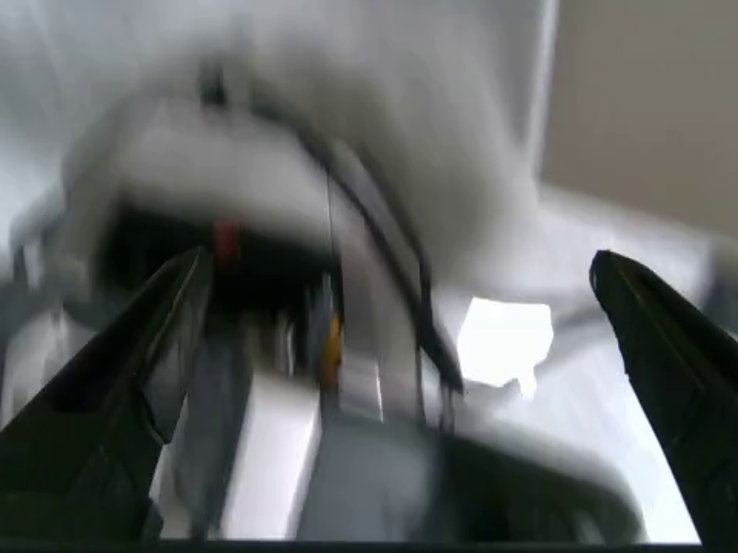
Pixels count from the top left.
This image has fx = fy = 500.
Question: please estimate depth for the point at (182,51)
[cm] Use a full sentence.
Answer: From the viewpoint of this photo, the point at (182,51) is 77 centimetres away.

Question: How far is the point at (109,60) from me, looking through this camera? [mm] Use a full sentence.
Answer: From the lens, the point at (109,60) is about 798 millimetres away.

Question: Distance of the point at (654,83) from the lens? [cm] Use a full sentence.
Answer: From the viewpoint of this photo, the point at (654,83) is 67 centimetres away.

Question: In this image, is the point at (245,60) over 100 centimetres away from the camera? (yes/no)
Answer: no

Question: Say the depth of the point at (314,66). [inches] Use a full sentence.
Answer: In camera coordinates, the point at (314,66) has a depth of 30 inches.

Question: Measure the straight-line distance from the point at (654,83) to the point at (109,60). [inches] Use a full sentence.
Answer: The estimated distance from the point at (109,60) to the point at (654,83) is 32 inches.

